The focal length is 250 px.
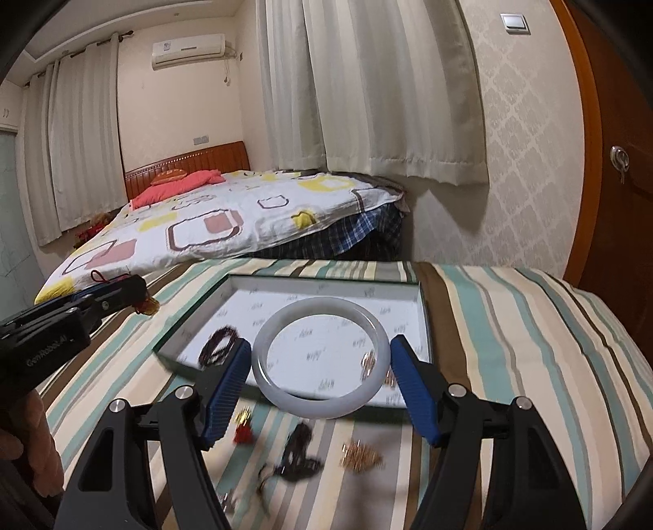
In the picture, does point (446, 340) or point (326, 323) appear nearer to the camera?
point (446, 340)

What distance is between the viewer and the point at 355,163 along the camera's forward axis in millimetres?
1026

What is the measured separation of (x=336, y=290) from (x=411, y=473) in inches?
11.15

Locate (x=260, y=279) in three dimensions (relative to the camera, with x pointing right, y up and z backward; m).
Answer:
(-0.100, -0.001, -0.418)

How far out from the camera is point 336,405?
0.099 m

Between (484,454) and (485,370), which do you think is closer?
(484,454)

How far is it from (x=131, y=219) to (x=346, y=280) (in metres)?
1.533

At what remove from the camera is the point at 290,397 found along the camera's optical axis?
0.341 ft

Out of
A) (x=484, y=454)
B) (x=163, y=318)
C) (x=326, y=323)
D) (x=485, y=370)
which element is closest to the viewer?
(x=484, y=454)

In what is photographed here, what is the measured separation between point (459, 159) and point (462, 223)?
25.6 cm

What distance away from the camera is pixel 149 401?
0.230 m

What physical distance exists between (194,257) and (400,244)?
2.862 ft

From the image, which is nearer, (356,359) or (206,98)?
(356,359)

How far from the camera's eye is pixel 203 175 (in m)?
1.941

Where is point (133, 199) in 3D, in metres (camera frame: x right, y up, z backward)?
(-1.903, 0.825, -1.955)

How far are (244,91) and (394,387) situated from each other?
9.612 ft

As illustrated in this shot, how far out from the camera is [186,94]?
6.064 ft

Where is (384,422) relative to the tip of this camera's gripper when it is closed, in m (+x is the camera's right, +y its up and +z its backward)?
(0.061, -0.100, -0.074)

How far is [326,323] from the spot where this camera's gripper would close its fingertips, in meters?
0.216

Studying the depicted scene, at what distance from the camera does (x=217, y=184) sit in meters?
1.833

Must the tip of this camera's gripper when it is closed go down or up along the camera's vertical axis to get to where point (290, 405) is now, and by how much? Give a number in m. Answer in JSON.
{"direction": "down", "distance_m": 0.020}

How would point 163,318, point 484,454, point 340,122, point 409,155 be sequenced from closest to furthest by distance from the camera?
point 484,454 → point 163,318 → point 409,155 → point 340,122

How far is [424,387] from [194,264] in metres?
0.631

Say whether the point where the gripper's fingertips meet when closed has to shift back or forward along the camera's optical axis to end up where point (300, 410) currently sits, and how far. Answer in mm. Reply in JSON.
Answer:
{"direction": "back", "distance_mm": 30}

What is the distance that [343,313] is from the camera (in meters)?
0.138

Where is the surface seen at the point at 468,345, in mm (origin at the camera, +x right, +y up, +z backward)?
(188, -83, -266)

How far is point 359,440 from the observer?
0.621 ft
